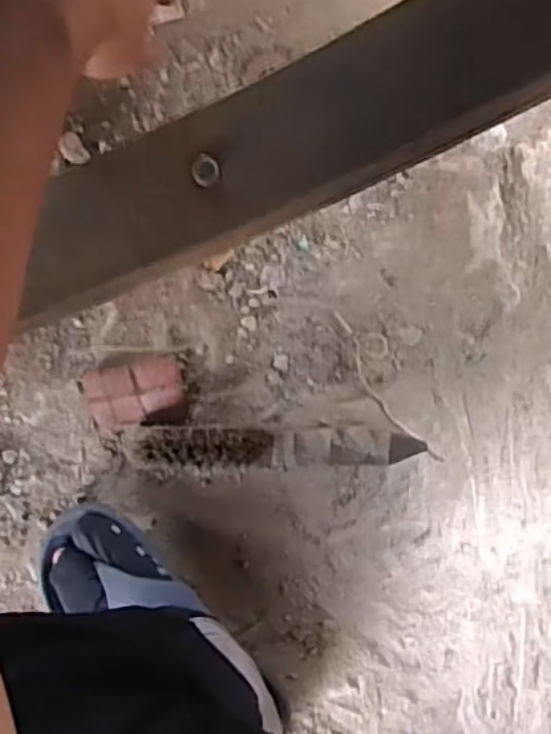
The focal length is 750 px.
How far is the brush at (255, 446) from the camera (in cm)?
61.0
